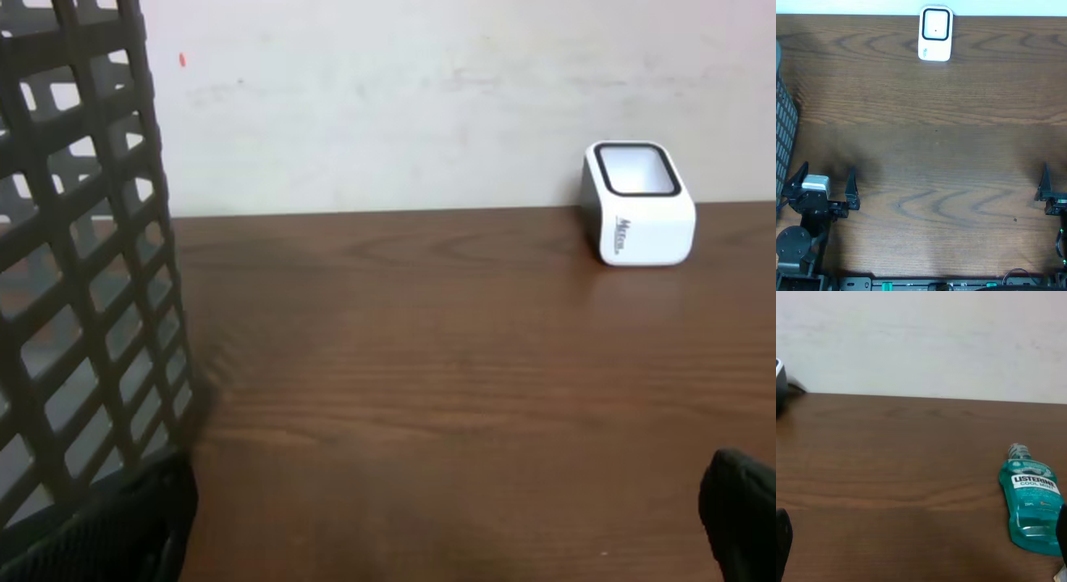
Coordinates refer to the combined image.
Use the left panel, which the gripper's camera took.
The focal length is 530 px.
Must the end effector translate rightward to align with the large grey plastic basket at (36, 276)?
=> No
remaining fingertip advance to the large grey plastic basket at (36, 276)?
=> About 8 cm
